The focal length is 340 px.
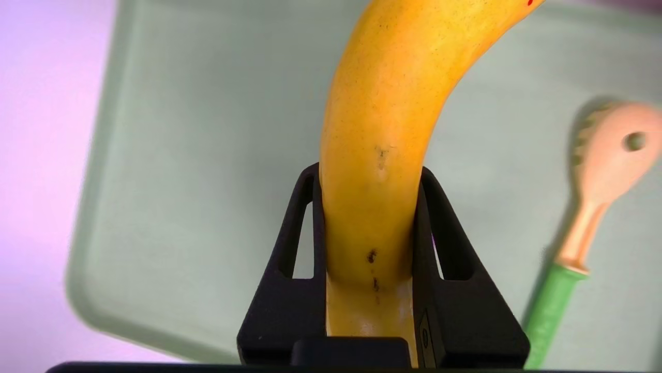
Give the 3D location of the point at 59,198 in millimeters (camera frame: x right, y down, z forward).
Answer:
(-204, 7, 247)

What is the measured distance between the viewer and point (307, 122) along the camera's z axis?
0.721 ft

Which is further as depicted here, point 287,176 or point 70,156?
point 70,156

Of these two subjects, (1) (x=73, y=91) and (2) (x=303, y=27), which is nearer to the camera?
(2) (x=303, y=27)

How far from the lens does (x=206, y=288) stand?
0.758 ft

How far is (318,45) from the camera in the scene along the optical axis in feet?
0.714

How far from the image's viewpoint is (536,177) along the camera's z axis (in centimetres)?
20.1

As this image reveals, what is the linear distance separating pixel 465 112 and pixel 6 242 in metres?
0.345

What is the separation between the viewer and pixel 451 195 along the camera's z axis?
0.209 meters

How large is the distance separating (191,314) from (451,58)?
23.0 cm

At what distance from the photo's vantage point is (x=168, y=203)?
0.234 m

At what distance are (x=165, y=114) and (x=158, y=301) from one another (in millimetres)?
132

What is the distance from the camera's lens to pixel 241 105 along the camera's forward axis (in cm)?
22.6

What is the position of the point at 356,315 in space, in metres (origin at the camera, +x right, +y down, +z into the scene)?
(0.007, 0.039, 0.103)

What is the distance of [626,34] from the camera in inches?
7.41

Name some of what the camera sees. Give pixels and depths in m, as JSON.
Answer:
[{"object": "banana", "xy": [382, 155], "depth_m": 0.088}, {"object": "green tray", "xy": [207, 155], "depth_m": 0.229}, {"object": "spoon", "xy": [595, 207], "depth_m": 0.188}]

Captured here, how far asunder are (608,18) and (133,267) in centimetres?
34.0
